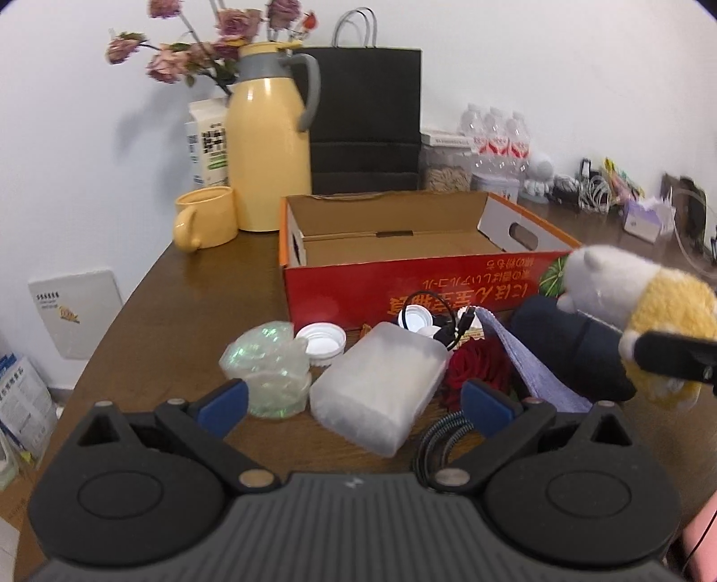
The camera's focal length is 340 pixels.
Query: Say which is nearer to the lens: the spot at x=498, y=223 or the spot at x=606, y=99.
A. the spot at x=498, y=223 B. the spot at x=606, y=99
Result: A
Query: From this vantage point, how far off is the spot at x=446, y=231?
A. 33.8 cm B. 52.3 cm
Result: B
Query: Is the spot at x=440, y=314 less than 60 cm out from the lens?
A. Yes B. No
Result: A
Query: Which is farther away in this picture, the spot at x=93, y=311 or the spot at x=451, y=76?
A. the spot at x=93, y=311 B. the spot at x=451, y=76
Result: A
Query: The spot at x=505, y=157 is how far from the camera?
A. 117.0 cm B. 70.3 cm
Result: B
